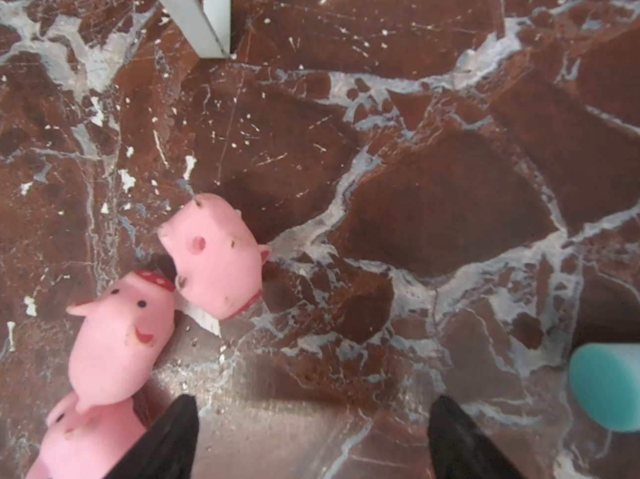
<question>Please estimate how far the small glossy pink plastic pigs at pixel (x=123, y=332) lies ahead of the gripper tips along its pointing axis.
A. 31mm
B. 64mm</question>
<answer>A. 31mm</answer>
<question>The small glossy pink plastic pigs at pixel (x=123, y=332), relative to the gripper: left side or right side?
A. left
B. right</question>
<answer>A. left</answer>
